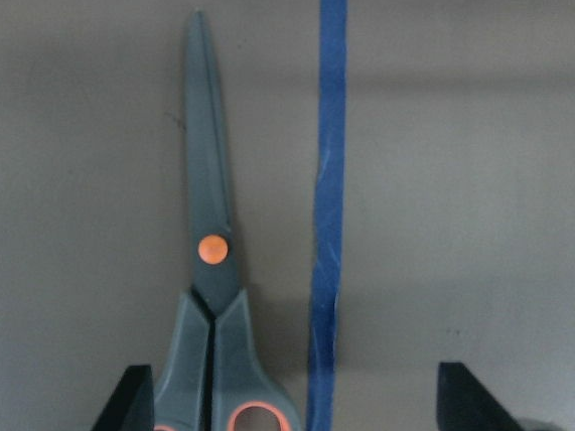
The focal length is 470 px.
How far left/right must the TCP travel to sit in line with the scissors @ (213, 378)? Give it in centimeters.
Probably 2.7 centimetres to the left.
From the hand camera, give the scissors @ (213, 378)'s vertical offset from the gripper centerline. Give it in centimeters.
Move 0.3 centimetres down.
